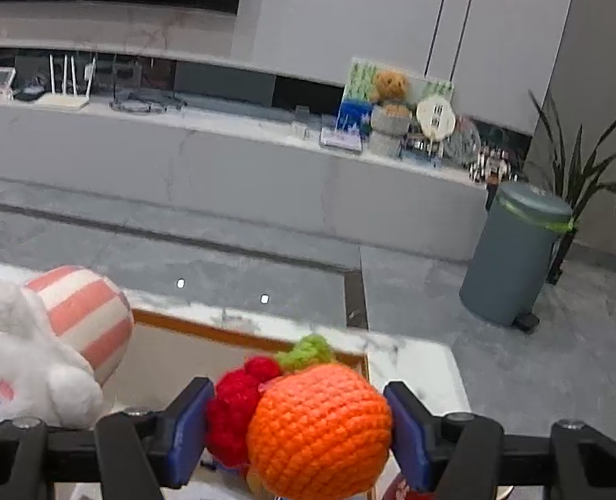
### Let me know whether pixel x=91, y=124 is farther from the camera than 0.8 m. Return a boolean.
True

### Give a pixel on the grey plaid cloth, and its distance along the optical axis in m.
No grey plaid cloth in view

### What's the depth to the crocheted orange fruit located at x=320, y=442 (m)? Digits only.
0.10

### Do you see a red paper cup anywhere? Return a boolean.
False

